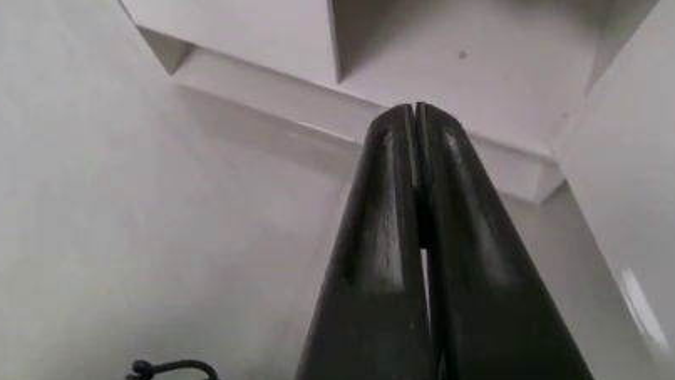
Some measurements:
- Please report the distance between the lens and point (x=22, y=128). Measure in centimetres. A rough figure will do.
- 79 centimetres
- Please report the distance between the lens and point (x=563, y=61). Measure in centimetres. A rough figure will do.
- 60 centimetres
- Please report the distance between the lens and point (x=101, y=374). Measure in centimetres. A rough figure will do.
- 70 centimetres
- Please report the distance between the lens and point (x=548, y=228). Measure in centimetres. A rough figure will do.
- 68 centimetres
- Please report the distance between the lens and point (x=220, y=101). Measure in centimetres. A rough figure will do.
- 77 centimetres
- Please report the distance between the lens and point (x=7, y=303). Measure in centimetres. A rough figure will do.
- 73 centimetres
